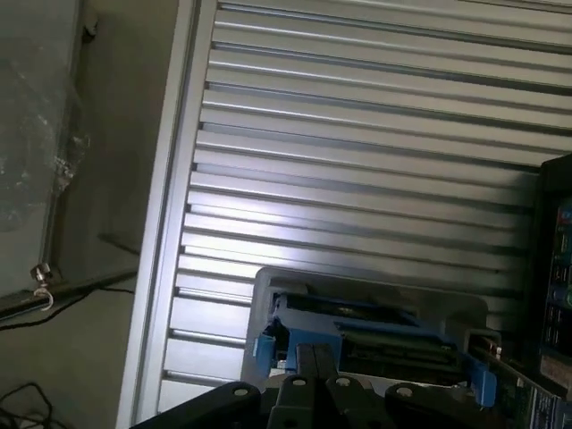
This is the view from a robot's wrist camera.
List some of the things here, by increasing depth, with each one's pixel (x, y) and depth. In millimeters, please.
1. green circuit board: [515, 399]; 250 mm
2. clear plastic bag: [45, 138]; 1029 mm

